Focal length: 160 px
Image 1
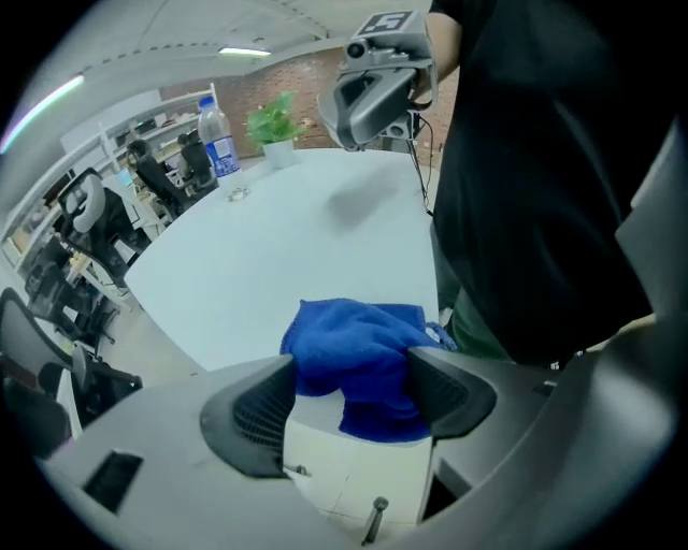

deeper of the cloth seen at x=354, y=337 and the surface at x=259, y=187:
the surface at x=259, y=187
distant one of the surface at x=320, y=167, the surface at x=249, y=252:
the surface at x=320, y=167
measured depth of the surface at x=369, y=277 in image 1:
16.0 cm
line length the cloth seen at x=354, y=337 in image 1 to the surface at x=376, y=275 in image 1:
7.5 cm
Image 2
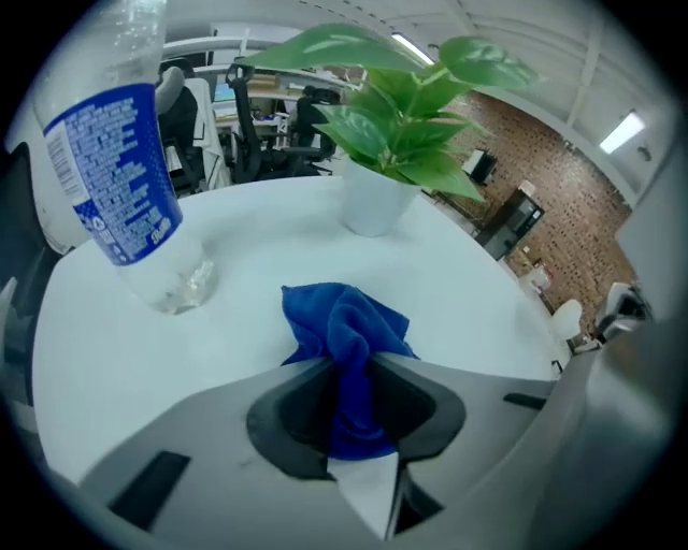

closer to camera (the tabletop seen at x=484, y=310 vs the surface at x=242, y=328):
the surface at x=242, y=328
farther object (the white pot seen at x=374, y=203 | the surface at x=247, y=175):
the surface at x=247, y=175
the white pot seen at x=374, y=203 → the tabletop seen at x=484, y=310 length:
21.4 cm
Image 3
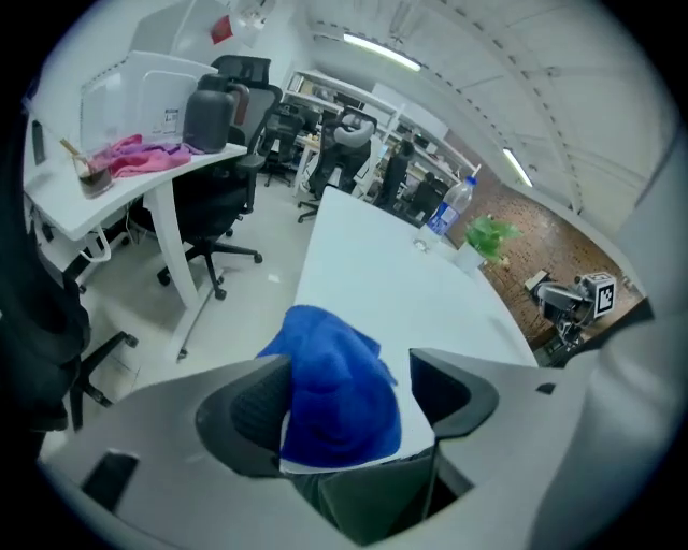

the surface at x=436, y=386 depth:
6.8 cm
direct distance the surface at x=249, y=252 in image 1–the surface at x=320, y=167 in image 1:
36.0 cm
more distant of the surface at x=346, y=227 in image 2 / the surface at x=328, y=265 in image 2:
the surface at x=346, y=227 in image 2
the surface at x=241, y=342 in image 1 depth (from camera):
11.9 cm
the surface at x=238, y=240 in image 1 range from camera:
20.9 cm
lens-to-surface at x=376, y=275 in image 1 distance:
16.2 cm
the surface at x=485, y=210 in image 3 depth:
357.6 cm
